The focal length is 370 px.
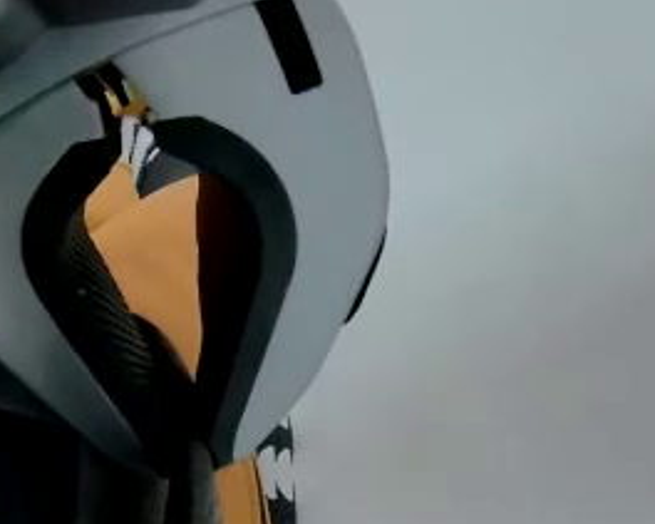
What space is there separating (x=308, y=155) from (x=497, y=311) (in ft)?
0.800

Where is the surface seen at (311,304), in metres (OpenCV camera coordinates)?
(-0.004, 0.011, 0.099)

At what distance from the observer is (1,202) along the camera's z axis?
6.2 cm

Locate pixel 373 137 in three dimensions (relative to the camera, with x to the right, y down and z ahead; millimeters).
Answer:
(11, -27, 91)

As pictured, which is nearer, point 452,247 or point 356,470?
point 356,470

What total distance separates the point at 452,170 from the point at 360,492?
0.298 m

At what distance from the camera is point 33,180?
0.210 feet

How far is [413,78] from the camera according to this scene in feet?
1.650

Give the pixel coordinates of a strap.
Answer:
[117, 341]

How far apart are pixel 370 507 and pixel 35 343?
0.265 metres

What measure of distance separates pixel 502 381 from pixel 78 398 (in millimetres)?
260

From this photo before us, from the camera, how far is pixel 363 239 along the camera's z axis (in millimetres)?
98

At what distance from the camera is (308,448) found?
0.314 metres

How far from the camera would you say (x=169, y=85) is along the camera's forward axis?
2.89 inches

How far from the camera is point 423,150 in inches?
16.90

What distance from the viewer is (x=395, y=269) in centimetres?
37.2

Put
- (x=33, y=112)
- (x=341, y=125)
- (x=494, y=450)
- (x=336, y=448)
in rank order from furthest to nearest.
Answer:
(x=336, y=448) → (x=494, y=450) → (x=341, y=125) → (x=33, y=112)
